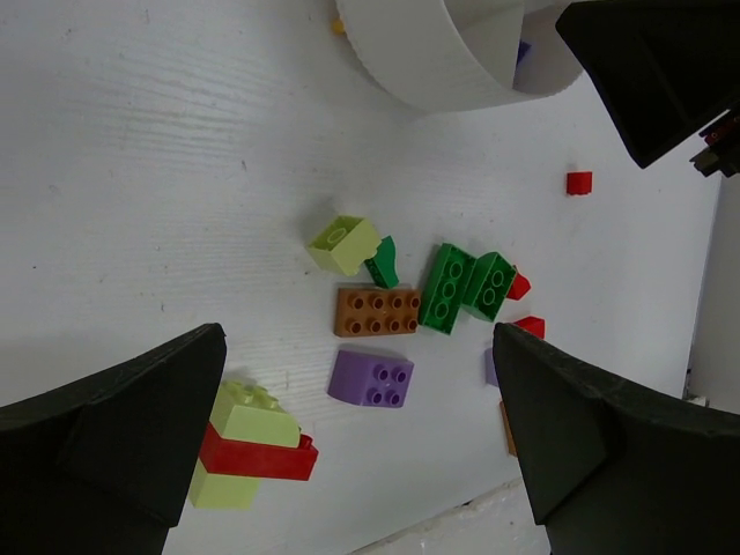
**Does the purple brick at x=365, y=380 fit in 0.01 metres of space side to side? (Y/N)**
N

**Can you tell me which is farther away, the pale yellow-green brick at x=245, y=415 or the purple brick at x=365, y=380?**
That's the purple brick.

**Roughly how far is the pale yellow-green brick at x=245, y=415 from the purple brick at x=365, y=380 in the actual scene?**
That's roughly 87 millimetres.

